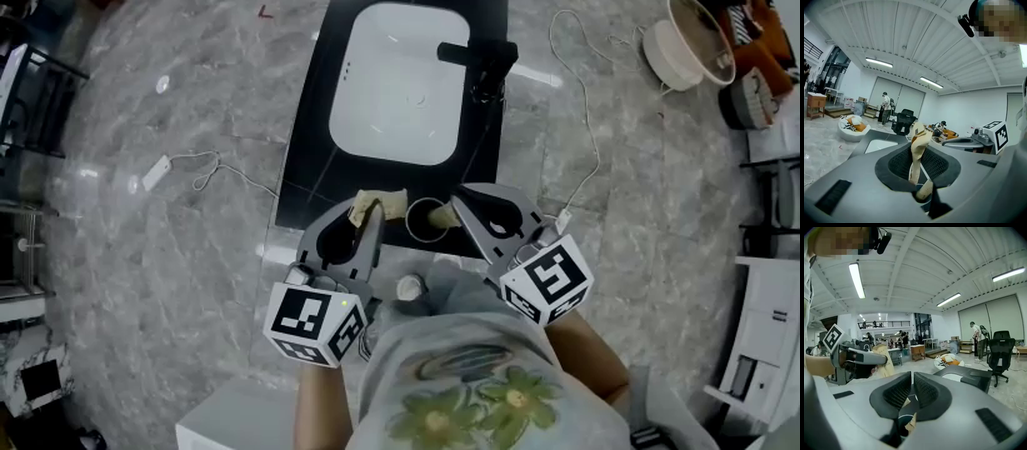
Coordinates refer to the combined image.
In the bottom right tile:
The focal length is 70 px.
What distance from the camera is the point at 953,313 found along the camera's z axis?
13.698ft

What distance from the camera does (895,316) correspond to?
5.05 metres

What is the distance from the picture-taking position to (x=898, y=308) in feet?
10.82

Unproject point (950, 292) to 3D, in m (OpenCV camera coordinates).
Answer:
(1.545, -2.052, 2.413)

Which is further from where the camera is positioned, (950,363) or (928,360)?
(928,360)

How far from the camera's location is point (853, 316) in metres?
2.19

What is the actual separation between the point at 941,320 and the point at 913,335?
2550 mm

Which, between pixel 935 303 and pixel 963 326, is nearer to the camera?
pixel 935 303

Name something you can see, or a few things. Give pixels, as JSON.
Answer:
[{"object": "cup", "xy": [902, 424]}]

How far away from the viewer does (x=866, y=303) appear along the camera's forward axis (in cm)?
243.6

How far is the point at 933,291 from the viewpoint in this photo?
2453mm

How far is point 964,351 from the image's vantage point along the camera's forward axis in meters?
3.46

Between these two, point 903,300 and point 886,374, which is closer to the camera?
point 886,374

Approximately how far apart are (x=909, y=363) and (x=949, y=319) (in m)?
4.02

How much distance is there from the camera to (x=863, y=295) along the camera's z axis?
148.6 cm

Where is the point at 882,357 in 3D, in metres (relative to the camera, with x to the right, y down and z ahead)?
(-0.088, 0.051, 0.158)

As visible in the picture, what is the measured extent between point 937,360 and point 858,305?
412.2 centimetres

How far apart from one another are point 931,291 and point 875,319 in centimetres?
480.6
